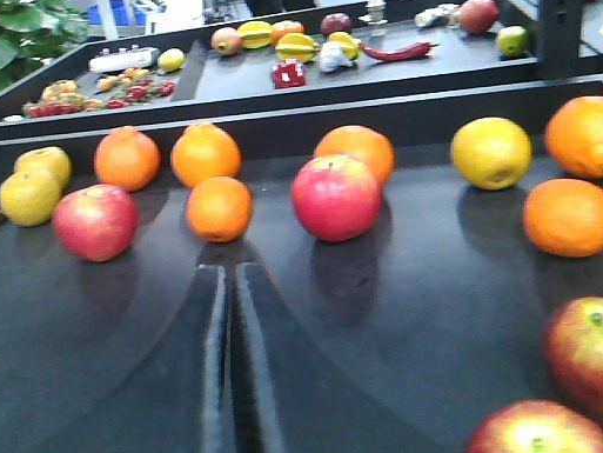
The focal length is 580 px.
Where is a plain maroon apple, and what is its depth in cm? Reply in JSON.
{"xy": [95, 217], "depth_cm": 66.6}
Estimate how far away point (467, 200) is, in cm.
67.9
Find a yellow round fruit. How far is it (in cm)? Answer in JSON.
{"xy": [490, 148], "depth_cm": 65.3}
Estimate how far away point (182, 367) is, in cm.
7.9
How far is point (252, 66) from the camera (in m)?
1.436
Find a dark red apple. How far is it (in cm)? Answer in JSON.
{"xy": [477, 13], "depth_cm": 127.3}
